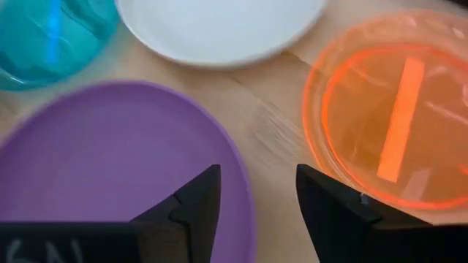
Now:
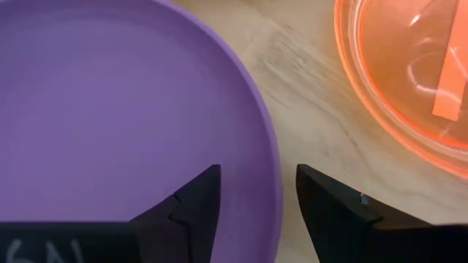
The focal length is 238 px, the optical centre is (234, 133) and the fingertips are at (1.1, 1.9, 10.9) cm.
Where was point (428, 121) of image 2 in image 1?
[375, 180]
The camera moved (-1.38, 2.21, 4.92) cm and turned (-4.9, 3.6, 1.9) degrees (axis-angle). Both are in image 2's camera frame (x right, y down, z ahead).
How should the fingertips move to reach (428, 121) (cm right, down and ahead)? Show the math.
In image 1: (375, 180)
Lens distortion: small
With the camera's turn undone = (375, 180) rotated by (4.9, -3.6, -1.9) degrees = (355, 154)
Parallax in x = 355 − 428 = -73 px
Pixels from centre = 355 − 234 = 121 px
Depth = (focal length × move right − pixels from centre × move ahead) / parallax = (238 × (-1.38) − 121 × 4.92) / (-73) = (-328.44 − 595.32) / (-73) = -923.76 / (-73) = 12.7 cm
Right of the camera = (x − centre x) × depth / focal length = (428 − 234) × 12.7 / 238 = 10.4 cm
Down from the camera = (y − centre y) × depth / focal length = (121 − 133) × 12.7 / 238 = -0.6 cm
Offset = (right, down, depth) − fingertips = (10.4, -0.6, 12.7) − (1.1, 1.9, 10.9) = (9.3, -2.5, 1.8) cm
If I closed now, would that point be between the fingertips? no
